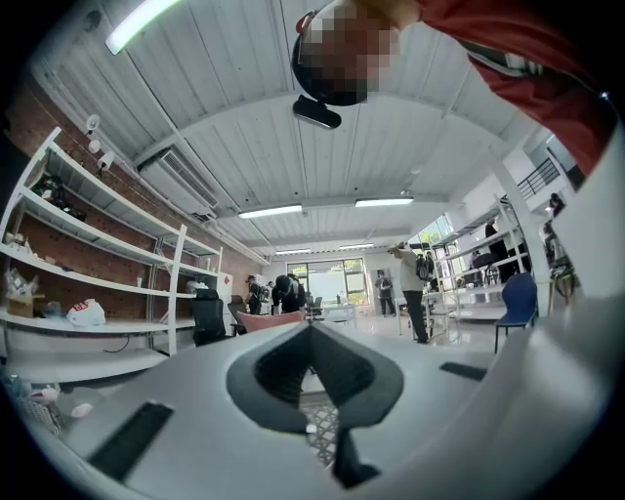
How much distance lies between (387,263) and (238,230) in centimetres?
511.4

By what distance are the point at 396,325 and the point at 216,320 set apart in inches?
156.60

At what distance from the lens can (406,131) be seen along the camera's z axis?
1.46 m

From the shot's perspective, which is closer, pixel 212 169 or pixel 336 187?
pixel 212 169

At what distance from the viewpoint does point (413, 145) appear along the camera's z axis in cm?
167.4

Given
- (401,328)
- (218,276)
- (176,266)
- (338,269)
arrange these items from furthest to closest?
(338,269) > (401,328) > (218,276) > (176,266)

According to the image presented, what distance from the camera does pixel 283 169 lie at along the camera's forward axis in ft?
6.93

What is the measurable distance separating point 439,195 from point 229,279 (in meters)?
5.19

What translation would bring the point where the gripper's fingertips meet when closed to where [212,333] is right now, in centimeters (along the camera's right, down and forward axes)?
(-137.5, 109.4, 152.2)

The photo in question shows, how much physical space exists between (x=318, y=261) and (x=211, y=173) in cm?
431.2

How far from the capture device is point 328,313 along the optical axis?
2.71 metres

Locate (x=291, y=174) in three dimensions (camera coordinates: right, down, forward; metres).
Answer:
(-0.335, -1.244, 2.233)

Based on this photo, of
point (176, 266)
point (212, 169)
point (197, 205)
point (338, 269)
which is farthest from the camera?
point (338, 269)

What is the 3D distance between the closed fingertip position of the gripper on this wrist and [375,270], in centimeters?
547.3

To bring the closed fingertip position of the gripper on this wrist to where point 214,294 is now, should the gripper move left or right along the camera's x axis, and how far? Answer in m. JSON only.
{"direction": "left", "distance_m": 1.496}

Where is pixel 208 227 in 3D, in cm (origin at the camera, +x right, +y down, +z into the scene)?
(-226.0, -50.7, 280.6)

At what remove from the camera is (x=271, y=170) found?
2106 mm

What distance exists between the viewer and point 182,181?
160.2 centimetres

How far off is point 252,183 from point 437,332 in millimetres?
4504

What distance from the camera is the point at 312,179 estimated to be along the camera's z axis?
2377 millimetres

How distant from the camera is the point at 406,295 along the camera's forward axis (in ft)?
6.58

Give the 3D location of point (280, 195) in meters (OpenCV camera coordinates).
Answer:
(-0.605, -1.057, 2.716)

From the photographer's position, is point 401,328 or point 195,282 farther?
point 401,328

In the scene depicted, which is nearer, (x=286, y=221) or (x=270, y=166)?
(x=270, y=166)

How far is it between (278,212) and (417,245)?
6.81 metres

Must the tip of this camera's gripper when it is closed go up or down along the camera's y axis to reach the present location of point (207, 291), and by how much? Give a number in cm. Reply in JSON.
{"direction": "down", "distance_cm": 56.2}

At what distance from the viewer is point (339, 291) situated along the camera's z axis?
5.03 metres
